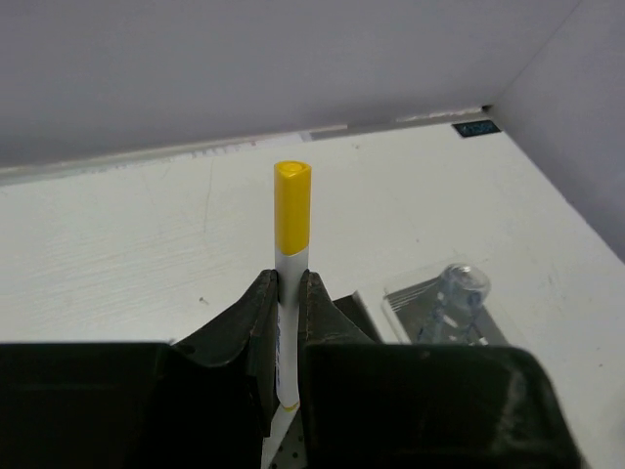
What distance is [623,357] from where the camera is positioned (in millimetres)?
470

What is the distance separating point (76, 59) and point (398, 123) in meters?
0.450

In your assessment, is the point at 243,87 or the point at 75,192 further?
the point at 243,87

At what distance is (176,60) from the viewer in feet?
1.212

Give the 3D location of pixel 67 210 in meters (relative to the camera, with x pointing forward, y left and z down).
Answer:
(0.357, 0.232, -0.023)

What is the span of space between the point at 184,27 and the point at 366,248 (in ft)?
0.945

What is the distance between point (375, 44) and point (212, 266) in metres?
0.332

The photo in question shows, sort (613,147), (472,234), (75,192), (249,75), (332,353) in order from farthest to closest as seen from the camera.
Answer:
(613,147) → (472,234) → (249,75) → (75,192) → (332,353)

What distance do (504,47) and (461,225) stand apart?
30.7 centimetres

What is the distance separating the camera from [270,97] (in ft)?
1.528

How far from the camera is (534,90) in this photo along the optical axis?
675mm

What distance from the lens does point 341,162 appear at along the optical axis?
0.509 metres

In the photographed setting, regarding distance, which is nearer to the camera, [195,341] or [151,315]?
[195,341]

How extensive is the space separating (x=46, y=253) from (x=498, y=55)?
0.668m

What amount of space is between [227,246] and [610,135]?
608 mm

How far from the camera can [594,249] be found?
1.884ft

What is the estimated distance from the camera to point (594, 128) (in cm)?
61.3

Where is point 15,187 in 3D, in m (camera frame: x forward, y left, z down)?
(0.354, 0.281, -0.045)

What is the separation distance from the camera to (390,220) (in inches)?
18.83

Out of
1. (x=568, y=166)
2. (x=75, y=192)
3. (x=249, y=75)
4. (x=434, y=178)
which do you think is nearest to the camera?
(x=75, y=192)

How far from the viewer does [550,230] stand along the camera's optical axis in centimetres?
56.8

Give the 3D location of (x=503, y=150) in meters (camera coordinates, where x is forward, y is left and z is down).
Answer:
(0.650, -0.321, -0.141)

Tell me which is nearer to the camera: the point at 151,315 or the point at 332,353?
the point at 332,353
